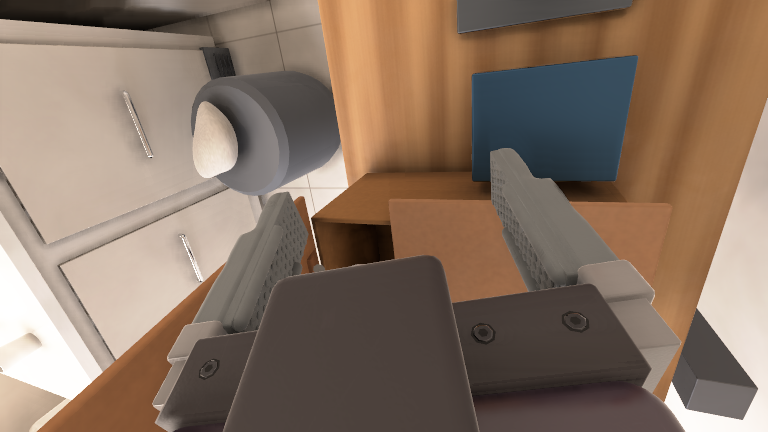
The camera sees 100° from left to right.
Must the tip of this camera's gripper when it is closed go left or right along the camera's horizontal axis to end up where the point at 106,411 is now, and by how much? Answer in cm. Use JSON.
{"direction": "left", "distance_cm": 10.4}

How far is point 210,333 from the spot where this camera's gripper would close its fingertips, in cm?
9.5

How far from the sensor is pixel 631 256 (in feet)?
0.688

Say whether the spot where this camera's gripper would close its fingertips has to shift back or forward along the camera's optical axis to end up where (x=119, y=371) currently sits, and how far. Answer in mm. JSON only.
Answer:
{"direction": "back", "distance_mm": 36}

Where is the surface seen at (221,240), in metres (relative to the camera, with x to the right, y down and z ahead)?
(-0.640, 0.097, 1.270)

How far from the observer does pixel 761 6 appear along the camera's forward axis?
0.810ft

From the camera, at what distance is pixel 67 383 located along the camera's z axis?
91.5 centimetres

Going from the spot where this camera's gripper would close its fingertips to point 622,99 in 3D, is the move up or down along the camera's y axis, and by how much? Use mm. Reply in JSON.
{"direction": "up", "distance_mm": 73}

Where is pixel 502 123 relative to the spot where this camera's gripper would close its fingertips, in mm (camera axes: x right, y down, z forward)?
(93, -65, 104)

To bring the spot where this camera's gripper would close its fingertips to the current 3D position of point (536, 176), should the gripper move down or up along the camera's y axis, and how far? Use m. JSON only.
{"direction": "up", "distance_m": 0.023}

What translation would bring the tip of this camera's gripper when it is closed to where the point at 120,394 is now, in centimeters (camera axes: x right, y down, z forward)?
(-10.3, 7.7, -3.6)

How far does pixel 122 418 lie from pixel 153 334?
3.0 centimetres

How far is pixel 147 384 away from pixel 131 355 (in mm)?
15

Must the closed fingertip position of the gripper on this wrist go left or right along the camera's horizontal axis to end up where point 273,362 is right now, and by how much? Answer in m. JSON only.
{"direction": "left", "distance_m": 0.019}

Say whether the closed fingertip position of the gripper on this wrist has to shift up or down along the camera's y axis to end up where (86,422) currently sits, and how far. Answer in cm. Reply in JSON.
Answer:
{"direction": "down", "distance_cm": 8.1}

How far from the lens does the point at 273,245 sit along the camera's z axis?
12.5 cm

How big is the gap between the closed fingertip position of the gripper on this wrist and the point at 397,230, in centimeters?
10.5

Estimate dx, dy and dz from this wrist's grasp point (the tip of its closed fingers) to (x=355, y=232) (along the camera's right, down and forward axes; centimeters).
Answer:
(-3.7, 2.9, 22.2)

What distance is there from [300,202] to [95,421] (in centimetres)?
18.8

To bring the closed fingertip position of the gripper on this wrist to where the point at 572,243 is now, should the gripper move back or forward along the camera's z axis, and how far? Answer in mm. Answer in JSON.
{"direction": "back", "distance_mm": 67}
